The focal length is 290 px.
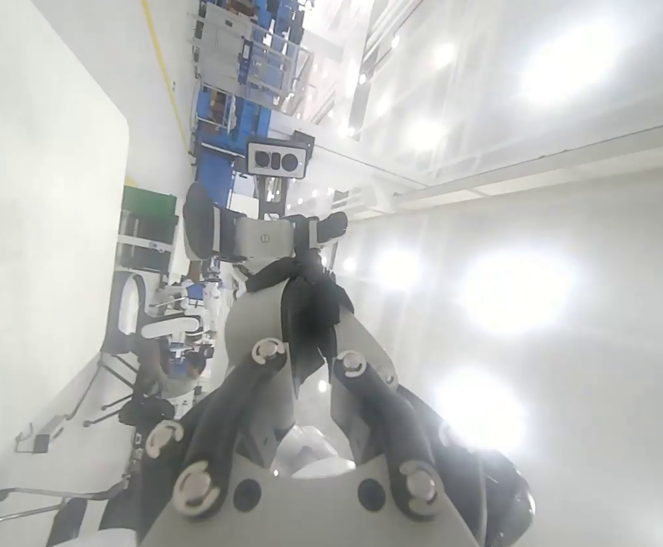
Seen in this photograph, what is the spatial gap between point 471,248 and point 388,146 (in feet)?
9.142

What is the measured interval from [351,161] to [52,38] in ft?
13.915

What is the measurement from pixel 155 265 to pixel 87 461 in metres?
1.580

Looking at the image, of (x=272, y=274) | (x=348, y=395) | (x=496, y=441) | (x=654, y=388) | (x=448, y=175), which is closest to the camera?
(x=348, y=395)

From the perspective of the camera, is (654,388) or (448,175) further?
(448,175)

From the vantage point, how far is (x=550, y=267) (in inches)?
91.80

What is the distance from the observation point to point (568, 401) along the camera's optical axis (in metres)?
2.093

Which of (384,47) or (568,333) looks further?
(384,47)

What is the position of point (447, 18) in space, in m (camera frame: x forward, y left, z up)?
(4.339, -1.594, 3.524)

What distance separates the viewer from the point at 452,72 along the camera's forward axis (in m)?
4.056

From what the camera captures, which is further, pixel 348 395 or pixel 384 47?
pixel 384 47

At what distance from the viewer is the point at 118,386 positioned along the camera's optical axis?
8.266 feet

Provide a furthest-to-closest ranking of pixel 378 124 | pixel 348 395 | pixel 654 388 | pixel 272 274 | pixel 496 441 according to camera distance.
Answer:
pixel 378 124 → pixel 496 441 → pixel 654 388 → pixel 272 274 → pixel 348 395

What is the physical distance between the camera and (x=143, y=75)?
2.498 metres

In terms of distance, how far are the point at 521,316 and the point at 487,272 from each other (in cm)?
53.8

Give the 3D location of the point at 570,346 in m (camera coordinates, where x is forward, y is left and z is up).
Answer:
(2.162, -1.723, -0.544)

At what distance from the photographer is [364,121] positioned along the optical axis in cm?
600.7

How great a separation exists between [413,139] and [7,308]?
16.203ft

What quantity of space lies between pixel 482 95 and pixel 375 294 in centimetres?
286.8

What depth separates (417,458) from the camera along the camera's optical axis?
0.239 feet

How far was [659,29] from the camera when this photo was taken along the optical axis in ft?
6.570

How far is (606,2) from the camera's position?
2.373 m

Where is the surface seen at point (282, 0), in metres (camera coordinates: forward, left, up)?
(5.364, 0.895, 4.794)
